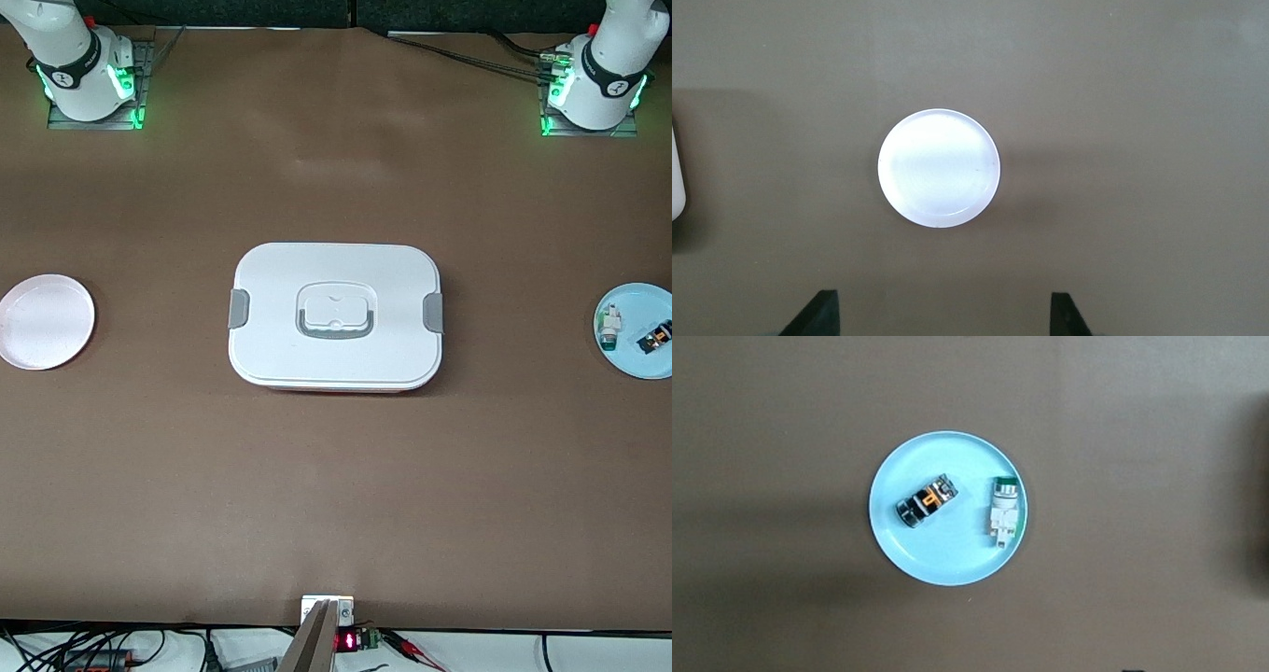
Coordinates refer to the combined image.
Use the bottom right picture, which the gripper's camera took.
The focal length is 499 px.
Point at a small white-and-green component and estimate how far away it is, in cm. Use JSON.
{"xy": [1002, 510], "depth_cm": 56.7}
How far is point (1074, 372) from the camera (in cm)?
57.1
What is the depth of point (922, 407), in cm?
58.0
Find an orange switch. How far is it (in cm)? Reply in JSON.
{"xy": [925, 502], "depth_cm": 56.3}
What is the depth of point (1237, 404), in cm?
57.6
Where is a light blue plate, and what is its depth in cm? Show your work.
Position in the image: (942, 562)
Endpoints: (869, 508), (1027, 508)
Apparent size = 1027 - 869 = 158 px
True size ≈ 18.7 cm
Depth = focal length × true size / apparent size = 499 × 18.7 / 158 = 59.1 cm
